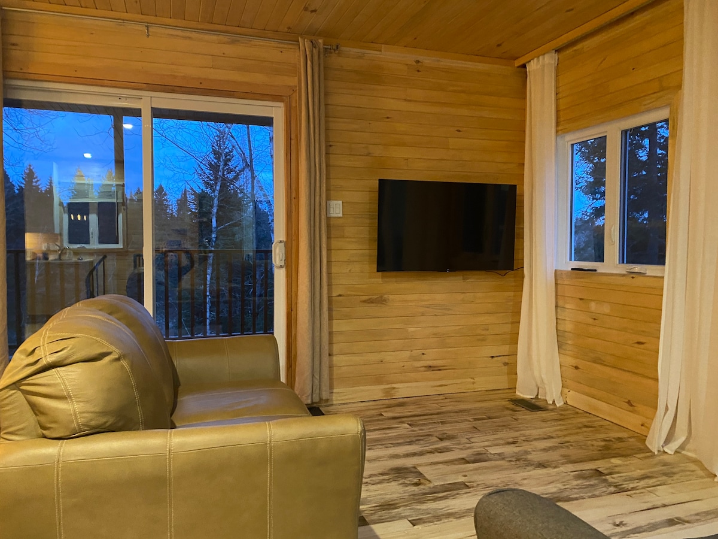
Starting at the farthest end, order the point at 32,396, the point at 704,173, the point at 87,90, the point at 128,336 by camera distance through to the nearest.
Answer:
the point at 87,90, the point at 704,173, the point at 128,336, the point at 32,396

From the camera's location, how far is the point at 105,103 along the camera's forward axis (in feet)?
11.9

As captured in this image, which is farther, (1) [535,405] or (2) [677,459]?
(1) [535,405]

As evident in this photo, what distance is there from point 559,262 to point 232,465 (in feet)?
11.3

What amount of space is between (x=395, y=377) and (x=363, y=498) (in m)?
1.75

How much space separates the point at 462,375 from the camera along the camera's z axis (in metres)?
4.45

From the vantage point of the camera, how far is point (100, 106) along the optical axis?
362 cm

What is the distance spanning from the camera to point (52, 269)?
11.8ft

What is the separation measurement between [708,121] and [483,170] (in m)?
1.76

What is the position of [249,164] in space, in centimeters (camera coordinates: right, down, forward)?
(-81, -77, 395)

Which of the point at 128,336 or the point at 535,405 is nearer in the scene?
the point at 128,336

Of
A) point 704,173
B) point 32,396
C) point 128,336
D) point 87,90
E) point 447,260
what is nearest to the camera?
point 32,396

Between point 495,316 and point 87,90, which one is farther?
point 495,316

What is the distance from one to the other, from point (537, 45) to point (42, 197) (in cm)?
373

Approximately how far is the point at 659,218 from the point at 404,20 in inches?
83.2

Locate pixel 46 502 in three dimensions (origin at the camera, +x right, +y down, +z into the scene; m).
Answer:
(-0.76, 0.57, 1.30)

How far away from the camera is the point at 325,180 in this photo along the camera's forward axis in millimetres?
3980

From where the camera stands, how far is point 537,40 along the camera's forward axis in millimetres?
4012

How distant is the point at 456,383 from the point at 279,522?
3.16 m

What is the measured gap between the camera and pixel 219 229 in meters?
3.90

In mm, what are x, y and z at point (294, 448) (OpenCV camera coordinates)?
(-175, 482, 1446)

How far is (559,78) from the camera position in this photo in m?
4.17

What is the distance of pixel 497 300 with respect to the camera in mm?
4512
